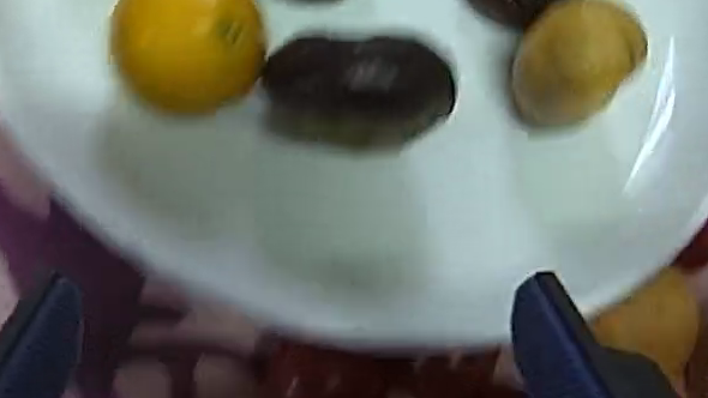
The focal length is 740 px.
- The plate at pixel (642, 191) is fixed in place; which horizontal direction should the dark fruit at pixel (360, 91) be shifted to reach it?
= right
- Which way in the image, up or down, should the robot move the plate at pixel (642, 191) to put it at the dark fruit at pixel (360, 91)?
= up
